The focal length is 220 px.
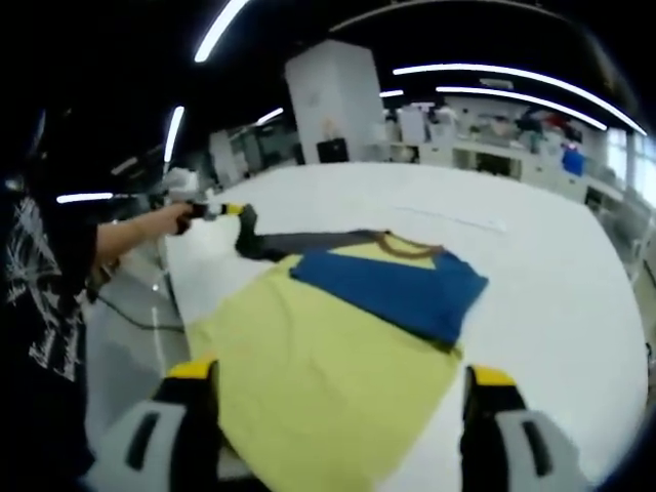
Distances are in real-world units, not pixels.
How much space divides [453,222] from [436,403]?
0.374 metres

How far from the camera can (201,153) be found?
3442 millimetres

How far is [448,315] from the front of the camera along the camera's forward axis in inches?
9.75

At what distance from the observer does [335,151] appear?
8.033 feet

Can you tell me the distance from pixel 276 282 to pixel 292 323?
0.109 metres

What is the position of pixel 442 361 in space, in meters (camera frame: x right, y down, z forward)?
(0.116, 0.105, 0.200)

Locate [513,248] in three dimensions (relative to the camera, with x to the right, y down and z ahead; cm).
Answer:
(33.3, -3.1, 30.8)

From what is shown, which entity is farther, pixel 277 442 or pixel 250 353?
pixel 250 353

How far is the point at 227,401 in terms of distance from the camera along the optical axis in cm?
20.6

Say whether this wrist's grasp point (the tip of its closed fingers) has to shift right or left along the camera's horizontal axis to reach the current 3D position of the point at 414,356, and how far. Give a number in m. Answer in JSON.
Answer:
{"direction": "right", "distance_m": 0.076}

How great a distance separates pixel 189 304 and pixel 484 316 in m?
0.532

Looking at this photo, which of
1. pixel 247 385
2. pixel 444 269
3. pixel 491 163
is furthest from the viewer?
pixel 491 163

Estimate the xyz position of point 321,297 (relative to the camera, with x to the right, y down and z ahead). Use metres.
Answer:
(-0.023, 0.050, 0.324)

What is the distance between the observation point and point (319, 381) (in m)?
0.217

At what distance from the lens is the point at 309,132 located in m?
2.826

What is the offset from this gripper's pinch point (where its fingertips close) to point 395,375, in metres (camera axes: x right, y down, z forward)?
(0.052, 0.063, 0.076)

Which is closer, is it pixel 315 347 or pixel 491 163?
pixel 315 347

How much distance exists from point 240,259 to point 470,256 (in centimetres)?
48.8

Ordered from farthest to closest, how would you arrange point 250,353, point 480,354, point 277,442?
point 250,353, point 480,354, point 277,442

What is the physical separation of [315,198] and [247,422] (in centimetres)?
67.1

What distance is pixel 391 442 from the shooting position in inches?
5.77

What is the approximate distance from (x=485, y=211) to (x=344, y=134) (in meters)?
2.721

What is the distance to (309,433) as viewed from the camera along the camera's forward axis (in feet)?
0.554

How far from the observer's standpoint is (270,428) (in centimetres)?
17.5

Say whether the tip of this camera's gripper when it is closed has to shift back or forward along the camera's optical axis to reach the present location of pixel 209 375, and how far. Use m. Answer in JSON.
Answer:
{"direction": "back", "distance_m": 0.051}

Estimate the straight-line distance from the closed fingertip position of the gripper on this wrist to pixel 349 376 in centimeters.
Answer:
11.2
